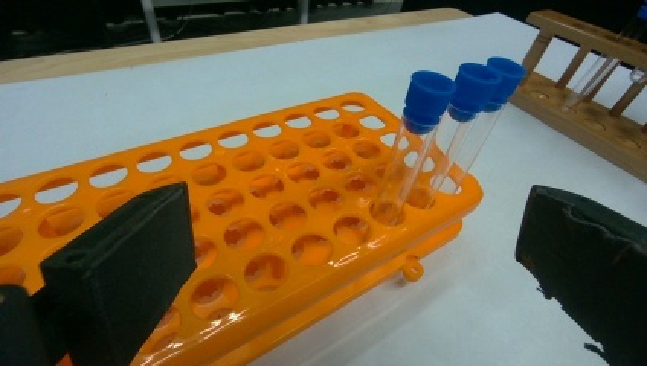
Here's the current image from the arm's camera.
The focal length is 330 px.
### To group a napkin with the wooden stand at pixel (594, 125), which side of the photo, left or right, should it be placed on?
Right.

### Which half of the photo, left or right, would you crop off to keep the blue cap at pixel (432, 87)?
Left.

